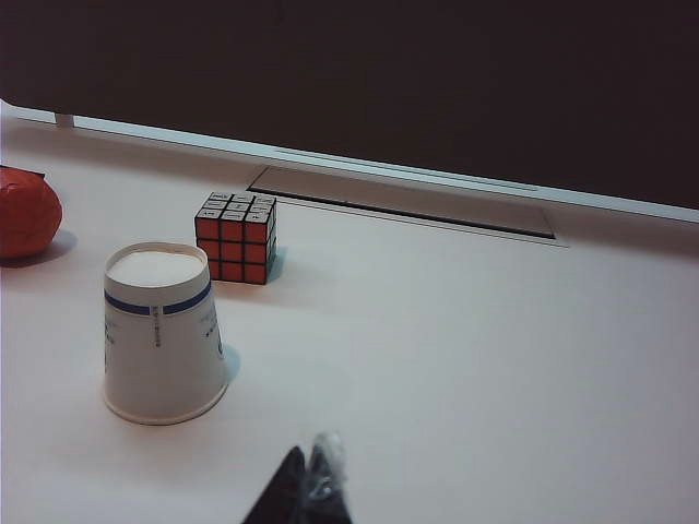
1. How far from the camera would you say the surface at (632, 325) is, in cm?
43.6 cm
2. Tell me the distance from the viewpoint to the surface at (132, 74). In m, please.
0.677 m
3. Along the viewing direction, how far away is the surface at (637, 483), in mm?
288 mm
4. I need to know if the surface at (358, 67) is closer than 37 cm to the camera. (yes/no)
no
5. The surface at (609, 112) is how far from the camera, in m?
0.622 m
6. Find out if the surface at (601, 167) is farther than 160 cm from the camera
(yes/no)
no
